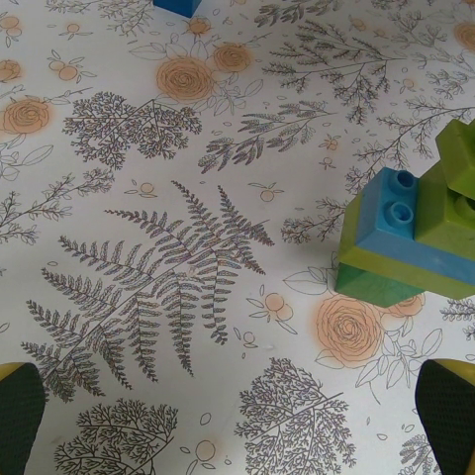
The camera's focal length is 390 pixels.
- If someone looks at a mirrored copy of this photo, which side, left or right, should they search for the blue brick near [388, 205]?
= left
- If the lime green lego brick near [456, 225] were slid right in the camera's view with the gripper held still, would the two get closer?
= no
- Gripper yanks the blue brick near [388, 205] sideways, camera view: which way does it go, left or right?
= left
